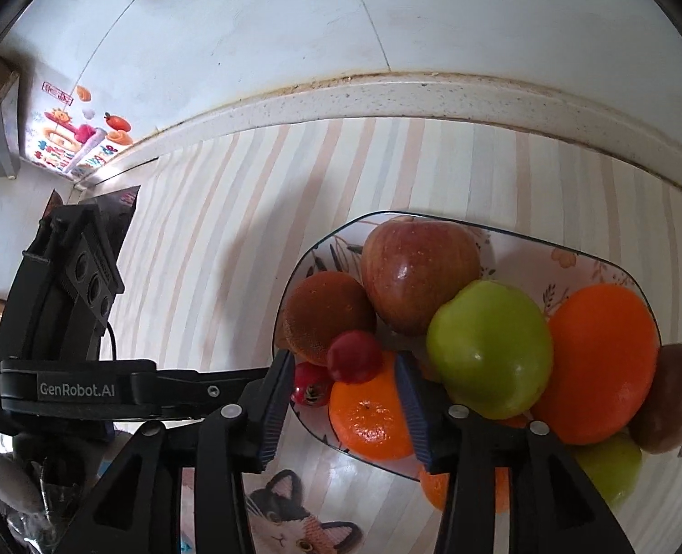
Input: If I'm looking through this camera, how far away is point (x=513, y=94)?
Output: Approximately 6.2 inches.
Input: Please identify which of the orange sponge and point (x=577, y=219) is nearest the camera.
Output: There isn't an orange sponge in this view.
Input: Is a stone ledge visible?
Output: Yes.
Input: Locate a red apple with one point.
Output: (x=418, y=272)
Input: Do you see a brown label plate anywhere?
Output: No.
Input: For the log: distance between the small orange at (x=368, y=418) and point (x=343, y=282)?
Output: Approximately 2.9 inches.
